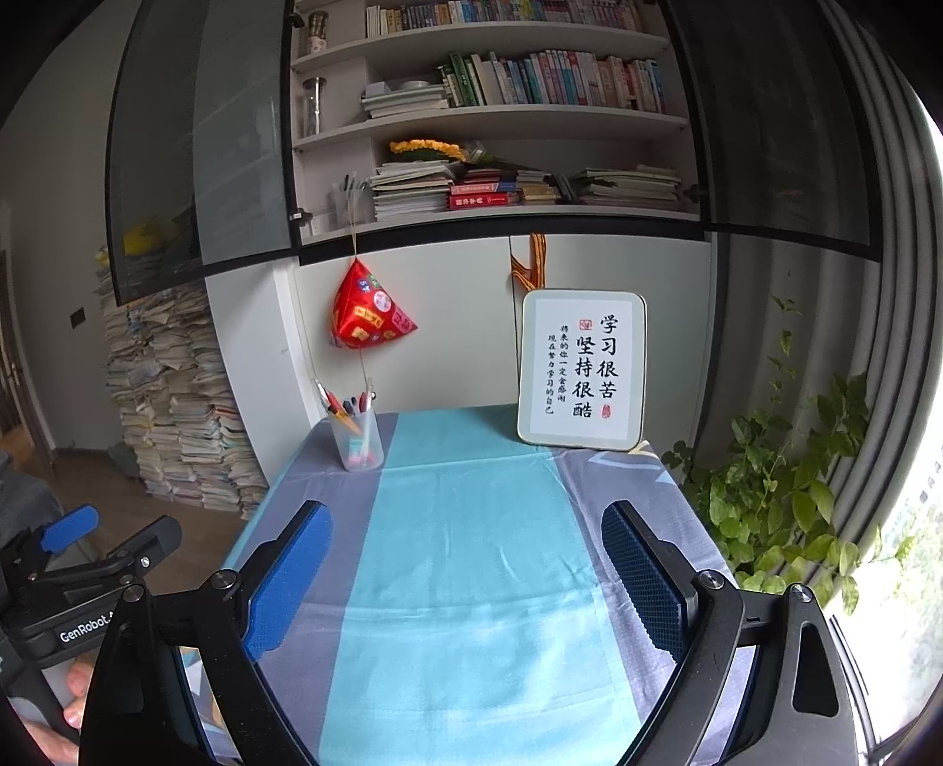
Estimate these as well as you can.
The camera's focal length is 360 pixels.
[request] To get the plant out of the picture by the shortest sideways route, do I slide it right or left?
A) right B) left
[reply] A
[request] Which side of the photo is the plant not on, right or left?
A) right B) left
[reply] B
